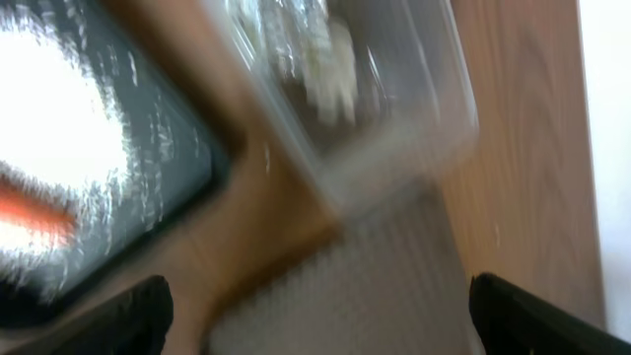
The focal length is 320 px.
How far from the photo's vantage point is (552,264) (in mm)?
503

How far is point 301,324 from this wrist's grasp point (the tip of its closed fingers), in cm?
27.1

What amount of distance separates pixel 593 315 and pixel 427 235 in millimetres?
491

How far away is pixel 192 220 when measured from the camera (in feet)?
0.88

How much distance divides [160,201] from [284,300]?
0.15 metres

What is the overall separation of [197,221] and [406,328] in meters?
0.30

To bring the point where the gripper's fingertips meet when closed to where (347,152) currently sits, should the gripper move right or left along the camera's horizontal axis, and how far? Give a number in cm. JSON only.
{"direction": "right", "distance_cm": 3.0}

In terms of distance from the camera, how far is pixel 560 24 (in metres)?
0.38

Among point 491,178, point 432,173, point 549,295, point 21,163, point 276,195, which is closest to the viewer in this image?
point 21,163

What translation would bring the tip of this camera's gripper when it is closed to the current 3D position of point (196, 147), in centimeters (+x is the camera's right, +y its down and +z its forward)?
(-9.5, -5.8, 15.7)

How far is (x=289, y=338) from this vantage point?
0.34 m

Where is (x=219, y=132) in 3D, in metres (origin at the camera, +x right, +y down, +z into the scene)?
(-0.080, -0.037, 0.260)

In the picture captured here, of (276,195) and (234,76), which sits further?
(276,195)

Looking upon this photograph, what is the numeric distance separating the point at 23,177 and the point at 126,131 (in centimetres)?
7.1

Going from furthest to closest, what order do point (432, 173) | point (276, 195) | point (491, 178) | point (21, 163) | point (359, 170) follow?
point (491, 178), point (432, 173), point (359, 170), point (276, 195), point (21, 163)

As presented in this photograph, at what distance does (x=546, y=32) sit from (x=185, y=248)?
46.0 cm

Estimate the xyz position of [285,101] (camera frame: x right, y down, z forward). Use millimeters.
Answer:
(-27, -66, 274)

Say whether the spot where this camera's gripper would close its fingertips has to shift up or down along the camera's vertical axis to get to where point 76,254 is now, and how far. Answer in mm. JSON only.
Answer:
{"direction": "down", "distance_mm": 24}

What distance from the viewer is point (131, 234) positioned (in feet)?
0.82

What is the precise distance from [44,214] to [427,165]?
0.34m

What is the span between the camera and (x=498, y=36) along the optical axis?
1.144 feet

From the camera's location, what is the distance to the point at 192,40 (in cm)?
23.6

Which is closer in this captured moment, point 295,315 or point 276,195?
point 276,195

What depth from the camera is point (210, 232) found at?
27.7cm

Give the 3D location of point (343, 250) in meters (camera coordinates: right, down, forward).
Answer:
(0.027, 0.076, 0.336)

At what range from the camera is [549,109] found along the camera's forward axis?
411mm

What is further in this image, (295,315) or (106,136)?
(295,315)
